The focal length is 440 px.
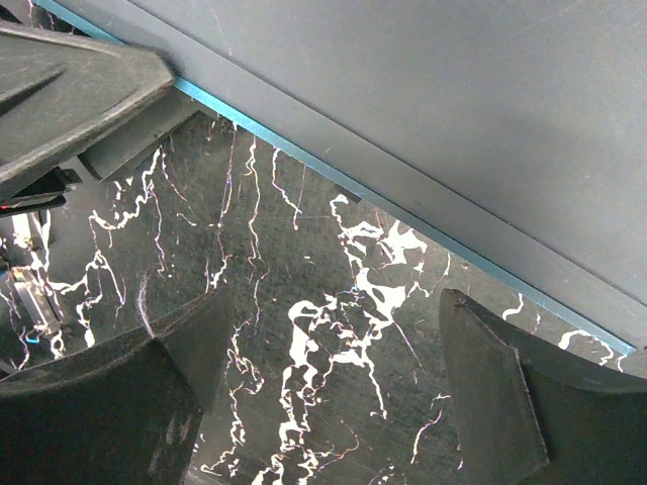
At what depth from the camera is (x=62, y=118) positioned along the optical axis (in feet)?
0.532

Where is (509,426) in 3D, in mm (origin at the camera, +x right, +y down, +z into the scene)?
(36, 35, 81)

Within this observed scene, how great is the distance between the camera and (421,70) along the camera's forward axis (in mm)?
137

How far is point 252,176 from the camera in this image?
0.230 metres

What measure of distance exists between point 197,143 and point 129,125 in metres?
0.035

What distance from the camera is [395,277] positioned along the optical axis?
223 millimetres

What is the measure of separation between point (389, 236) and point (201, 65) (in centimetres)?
11.1

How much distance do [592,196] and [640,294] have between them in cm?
3.9

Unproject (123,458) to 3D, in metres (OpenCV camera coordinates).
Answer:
(-0.036, 0.039, 0.081)

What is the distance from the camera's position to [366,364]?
255 mm

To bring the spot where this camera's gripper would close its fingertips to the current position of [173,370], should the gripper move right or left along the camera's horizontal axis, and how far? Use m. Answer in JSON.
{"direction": "left", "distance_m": 0.038}

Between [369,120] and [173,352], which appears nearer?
[173,352]

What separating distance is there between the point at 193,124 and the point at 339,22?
115 millimetres

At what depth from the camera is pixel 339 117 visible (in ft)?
0.504

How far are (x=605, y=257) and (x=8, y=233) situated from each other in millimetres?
371

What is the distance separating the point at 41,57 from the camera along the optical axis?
15.9 centimetres

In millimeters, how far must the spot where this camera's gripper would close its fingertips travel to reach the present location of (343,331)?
107

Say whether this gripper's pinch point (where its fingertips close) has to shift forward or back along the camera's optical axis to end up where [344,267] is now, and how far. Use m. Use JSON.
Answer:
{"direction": "forward", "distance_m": 0.083}

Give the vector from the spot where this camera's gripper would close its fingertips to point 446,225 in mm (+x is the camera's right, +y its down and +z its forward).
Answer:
(41, -25, 6)

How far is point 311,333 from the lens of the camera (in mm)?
261

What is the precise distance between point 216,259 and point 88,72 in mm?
126

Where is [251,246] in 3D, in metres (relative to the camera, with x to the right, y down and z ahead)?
(-0.040, 0.002, 0.250)

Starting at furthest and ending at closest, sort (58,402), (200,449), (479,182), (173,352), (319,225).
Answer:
(200,449), (319,225), (479,182), (173,352), (58,402)

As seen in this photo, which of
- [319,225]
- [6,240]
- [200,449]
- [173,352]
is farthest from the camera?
[200,449]

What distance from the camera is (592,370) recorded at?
73mm

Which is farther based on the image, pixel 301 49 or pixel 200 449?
pixel 200 449
